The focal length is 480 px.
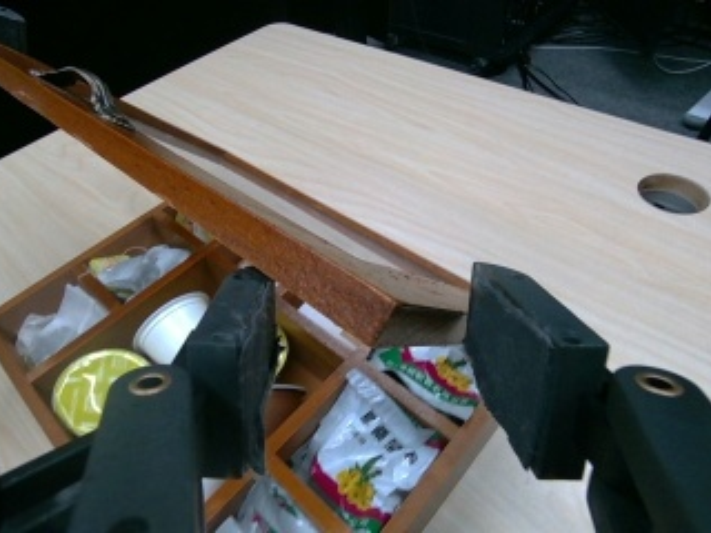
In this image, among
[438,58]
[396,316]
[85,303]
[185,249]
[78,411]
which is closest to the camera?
[396,316]

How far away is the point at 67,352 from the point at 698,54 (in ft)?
7.067

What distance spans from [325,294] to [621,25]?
195.1cm

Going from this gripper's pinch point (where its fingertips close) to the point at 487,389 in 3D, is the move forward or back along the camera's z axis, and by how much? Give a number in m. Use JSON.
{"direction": "back", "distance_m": 0.024}

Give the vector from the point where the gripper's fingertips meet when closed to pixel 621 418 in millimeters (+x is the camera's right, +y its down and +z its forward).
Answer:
(31, 13, -49)

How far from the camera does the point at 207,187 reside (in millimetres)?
102

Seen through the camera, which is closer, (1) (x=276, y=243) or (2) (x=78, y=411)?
(1) (x=276, y=243)

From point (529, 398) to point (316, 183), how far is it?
1.203 feet

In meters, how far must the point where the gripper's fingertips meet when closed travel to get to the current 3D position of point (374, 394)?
0.130

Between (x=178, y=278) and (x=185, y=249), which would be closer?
(x=178, y=278)

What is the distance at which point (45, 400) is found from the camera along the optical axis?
0.242 m

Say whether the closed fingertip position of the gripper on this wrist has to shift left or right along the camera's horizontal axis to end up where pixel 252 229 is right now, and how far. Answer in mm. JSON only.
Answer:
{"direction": "left", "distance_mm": 23}

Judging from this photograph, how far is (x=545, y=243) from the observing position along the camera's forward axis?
36.2 centimetres

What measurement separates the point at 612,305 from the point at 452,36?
1593 mm

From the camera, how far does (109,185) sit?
442mm

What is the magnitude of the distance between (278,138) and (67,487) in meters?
0.445

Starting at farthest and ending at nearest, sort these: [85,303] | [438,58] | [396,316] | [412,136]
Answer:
1. [438,58]
2. [412,136]
3. [85,303]
4. [396,316]

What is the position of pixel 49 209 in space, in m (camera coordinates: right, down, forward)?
(-0.279, -0.052, 0.424)

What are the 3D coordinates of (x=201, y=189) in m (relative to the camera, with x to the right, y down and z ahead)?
(-0.034, -0.017, 0.104)

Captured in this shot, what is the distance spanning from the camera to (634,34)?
157.2 centimetres

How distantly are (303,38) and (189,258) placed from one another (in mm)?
447

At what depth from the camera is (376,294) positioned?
80mm

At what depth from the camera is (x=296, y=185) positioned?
424 mm

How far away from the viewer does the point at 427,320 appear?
9.0 cm

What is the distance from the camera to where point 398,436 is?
8.90 inches

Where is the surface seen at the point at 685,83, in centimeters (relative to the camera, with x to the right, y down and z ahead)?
(107.7, -60.1, 162.8)

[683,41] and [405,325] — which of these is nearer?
[405,325]
